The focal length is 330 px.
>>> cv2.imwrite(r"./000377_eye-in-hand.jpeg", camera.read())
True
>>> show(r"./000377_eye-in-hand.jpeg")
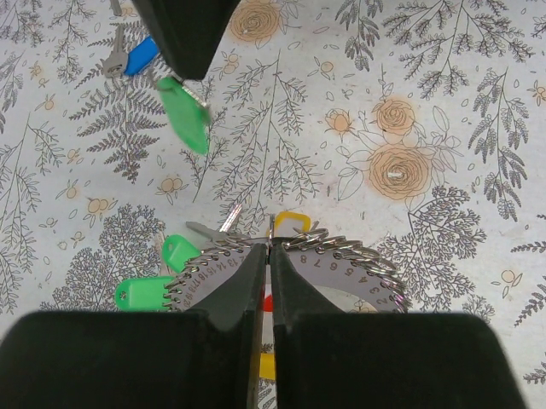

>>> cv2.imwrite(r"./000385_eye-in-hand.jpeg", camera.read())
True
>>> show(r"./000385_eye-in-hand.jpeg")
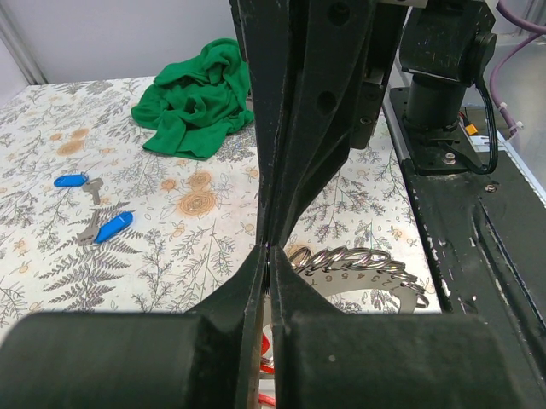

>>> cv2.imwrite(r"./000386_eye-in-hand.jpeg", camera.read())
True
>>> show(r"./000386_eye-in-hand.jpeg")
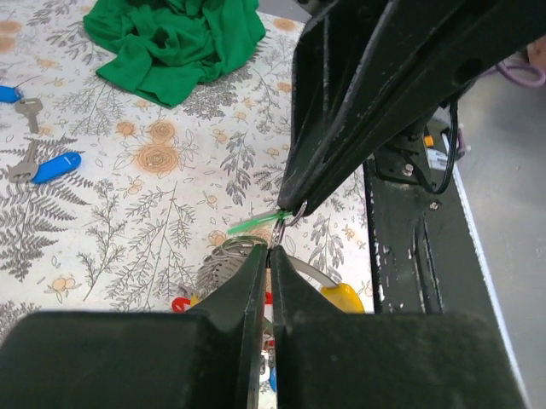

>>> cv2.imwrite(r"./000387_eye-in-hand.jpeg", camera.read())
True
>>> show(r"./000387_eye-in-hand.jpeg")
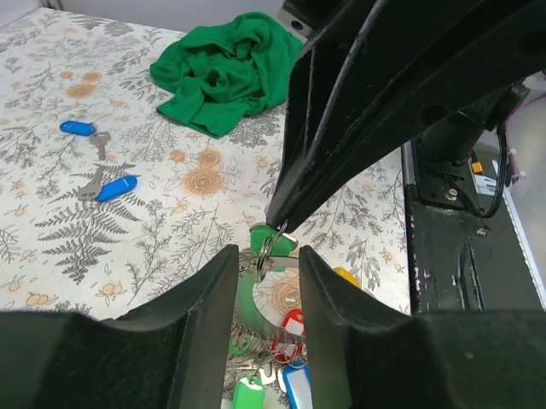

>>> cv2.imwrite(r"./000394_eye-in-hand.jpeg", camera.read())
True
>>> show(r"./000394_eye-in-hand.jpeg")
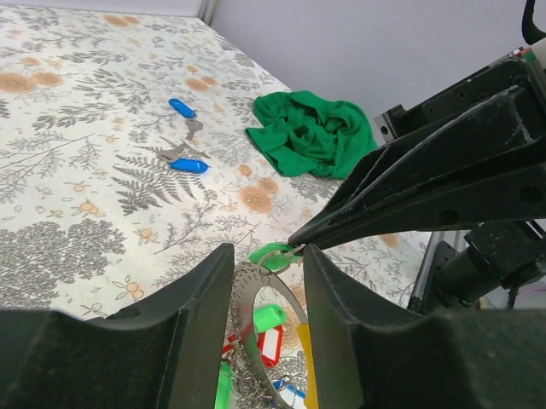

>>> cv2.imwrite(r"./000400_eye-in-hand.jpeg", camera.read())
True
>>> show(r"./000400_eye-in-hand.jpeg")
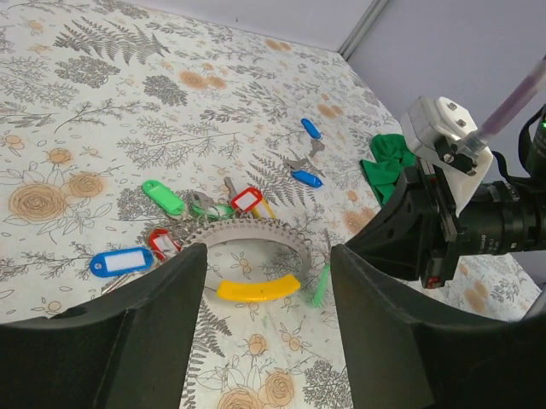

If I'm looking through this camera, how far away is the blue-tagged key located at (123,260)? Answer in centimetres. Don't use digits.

twenty-eight centimetres

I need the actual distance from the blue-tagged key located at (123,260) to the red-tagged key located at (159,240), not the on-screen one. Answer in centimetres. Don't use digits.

three centimetres

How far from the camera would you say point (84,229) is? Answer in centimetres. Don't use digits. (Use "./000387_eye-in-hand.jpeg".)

thirty-three centimetres

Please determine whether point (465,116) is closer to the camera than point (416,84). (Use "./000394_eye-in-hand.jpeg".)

yes

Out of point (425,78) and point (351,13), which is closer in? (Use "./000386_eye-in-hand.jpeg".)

point (425,78)

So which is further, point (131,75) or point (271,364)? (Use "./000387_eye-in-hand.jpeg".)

point (131,75)

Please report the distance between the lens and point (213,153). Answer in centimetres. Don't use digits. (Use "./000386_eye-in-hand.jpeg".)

thirty-seven centimetres

